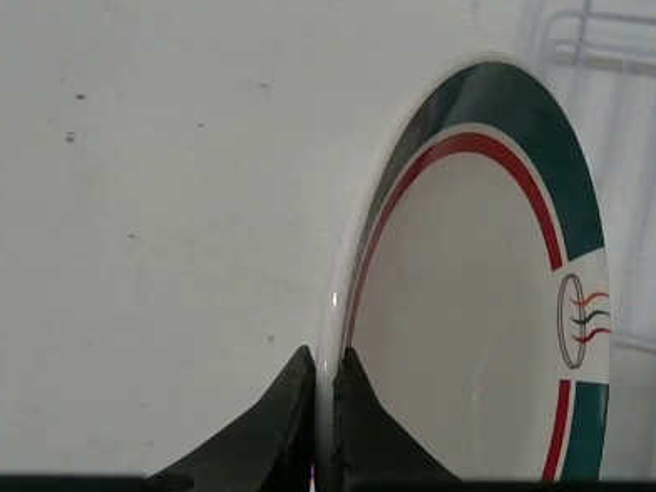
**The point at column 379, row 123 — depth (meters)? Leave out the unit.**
0.506

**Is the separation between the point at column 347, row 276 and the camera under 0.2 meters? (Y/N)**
Y

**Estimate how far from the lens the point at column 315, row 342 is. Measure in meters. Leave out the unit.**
0.479

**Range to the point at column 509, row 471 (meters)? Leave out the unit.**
0.216

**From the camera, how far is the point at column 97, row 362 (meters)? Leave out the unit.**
0.521

